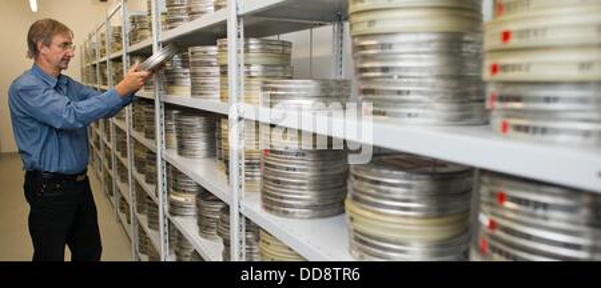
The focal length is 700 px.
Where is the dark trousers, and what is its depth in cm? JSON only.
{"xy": [62, 219], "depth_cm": 346.9}
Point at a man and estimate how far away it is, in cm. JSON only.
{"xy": [59, 142], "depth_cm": 345.6}
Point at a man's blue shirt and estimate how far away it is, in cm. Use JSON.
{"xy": [56, 119], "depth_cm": 324.1}
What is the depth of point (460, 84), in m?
1.88
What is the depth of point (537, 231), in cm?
169.7
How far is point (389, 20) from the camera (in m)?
1.89
